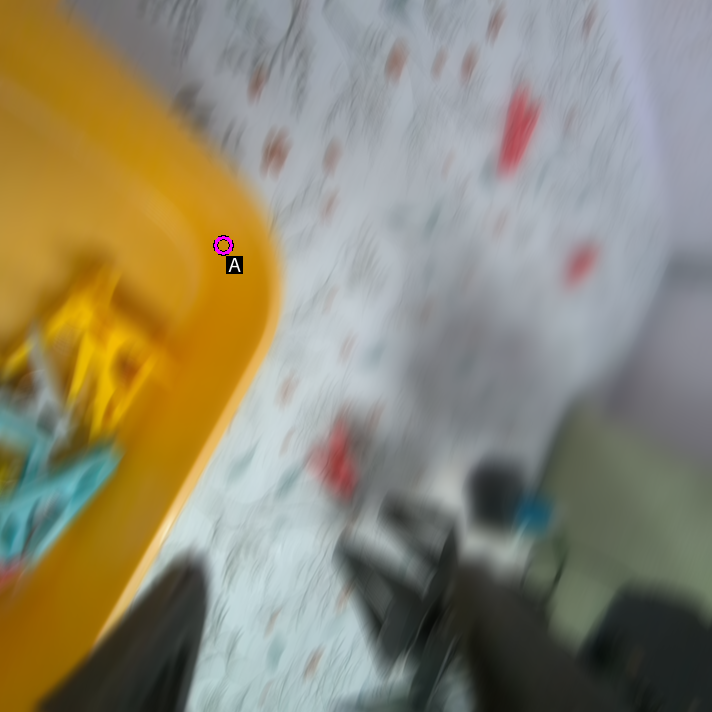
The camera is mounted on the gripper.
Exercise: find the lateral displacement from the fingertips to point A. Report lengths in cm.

5.4 cm to the left

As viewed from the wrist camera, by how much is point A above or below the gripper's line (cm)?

4.6 cm up

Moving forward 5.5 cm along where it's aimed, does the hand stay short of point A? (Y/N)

Y

